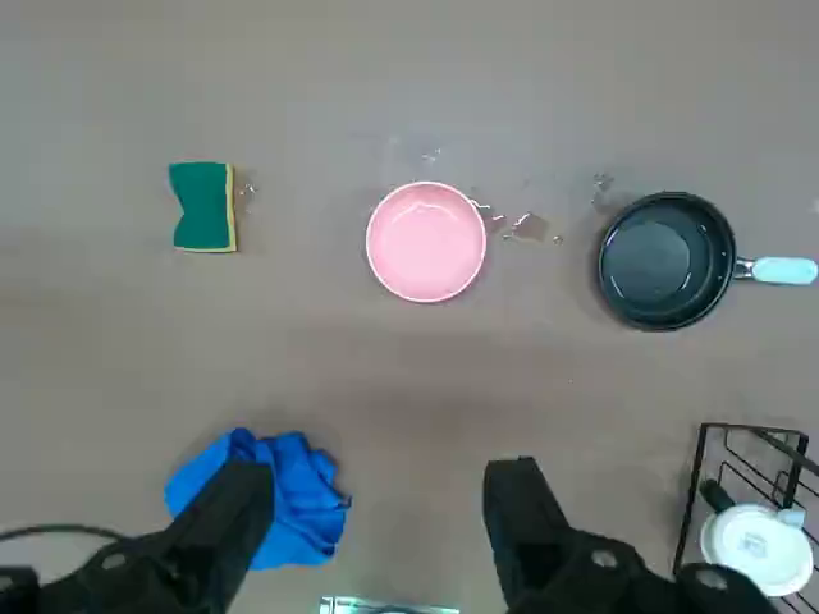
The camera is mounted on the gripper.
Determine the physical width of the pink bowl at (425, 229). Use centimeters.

13.7 cm

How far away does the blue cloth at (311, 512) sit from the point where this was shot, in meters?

0.635 m

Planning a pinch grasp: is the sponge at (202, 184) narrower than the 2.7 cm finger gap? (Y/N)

N

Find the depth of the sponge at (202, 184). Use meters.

0.592 m

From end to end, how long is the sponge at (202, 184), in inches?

4.1 in

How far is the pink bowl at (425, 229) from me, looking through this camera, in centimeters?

59.1 cm

